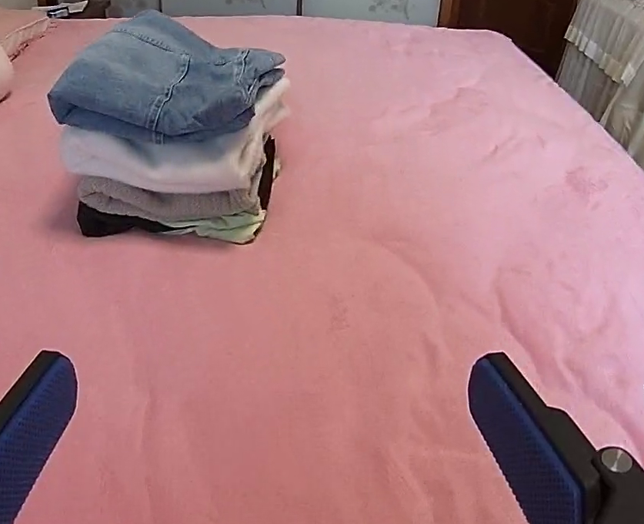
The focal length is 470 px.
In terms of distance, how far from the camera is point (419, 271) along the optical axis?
1.983ft

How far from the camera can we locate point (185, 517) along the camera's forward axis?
0.354 meters

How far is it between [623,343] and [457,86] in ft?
2.577

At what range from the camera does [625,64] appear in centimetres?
132.0

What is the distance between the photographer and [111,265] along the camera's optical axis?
568 mm

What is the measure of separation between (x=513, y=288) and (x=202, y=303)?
0.393 metres

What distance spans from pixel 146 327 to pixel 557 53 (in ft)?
10.316

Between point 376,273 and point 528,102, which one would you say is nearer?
point 376,273

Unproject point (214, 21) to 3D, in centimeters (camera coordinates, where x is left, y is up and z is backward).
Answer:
(34.7, 80.3, -141.1)

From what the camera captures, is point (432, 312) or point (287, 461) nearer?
point (287, 461)

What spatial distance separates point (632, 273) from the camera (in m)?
0.623

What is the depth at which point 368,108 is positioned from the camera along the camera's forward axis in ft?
3.127

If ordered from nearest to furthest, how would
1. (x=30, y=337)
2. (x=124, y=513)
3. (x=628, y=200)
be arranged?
(x=124, y=513) < (x=30, y=337) < (x=628, y=200)

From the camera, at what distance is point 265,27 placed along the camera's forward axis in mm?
1371

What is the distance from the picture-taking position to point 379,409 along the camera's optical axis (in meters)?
0.455

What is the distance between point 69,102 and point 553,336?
67.1 cm

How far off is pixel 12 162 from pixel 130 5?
1.739 meters

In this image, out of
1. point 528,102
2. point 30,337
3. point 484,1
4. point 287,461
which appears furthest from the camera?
point 484,1

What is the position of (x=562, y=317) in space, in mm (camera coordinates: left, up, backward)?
(-313, -75, -557)

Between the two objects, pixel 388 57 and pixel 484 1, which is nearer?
pixel 388 57

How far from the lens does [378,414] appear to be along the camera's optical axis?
0.450m

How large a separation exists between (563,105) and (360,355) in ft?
3.171

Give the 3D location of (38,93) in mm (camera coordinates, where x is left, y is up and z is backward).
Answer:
(685, 404, -953)
